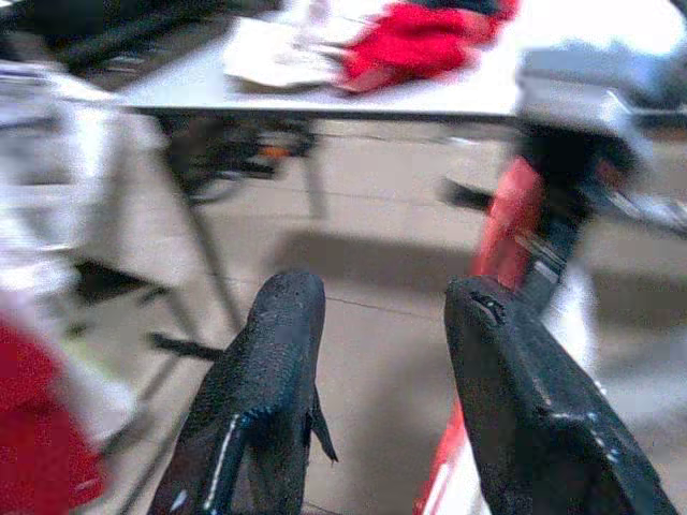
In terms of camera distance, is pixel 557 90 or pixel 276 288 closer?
pixel 276 288

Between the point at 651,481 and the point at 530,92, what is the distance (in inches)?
5.53

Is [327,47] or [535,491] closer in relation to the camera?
[535,491]

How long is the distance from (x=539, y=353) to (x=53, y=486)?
1.06m

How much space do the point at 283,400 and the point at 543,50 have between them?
0.16 metres

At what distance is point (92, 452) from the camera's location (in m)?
0.85

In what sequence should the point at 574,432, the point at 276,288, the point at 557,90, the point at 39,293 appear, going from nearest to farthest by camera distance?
the point at 574,432, the point at 276,288, the point at 557,90, the point at 39,293

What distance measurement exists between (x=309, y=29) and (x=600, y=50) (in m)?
0.69

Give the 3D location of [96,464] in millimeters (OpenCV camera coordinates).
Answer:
(-505, 411, 872)

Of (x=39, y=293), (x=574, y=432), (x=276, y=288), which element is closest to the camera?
(x=574, y=432)

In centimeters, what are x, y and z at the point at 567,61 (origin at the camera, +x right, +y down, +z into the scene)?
(7.8, -7.1, 15.6)

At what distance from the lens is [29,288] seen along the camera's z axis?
2.066 ft

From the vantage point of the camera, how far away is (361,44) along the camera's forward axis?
2.358 feet

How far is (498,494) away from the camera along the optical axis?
7.0 centimetres

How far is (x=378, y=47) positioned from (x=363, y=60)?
32mm

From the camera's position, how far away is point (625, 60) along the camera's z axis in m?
0.15

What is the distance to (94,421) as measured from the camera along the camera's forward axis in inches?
32.79

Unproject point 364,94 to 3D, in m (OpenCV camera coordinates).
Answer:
(0.026, -0.262, 0.696)

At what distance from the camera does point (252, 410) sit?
2.23 inches

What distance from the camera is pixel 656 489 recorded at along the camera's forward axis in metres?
0.05

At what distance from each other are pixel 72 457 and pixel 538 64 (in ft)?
3.29

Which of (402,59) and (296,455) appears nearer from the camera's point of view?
(296,455)

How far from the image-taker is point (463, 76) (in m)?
0.69
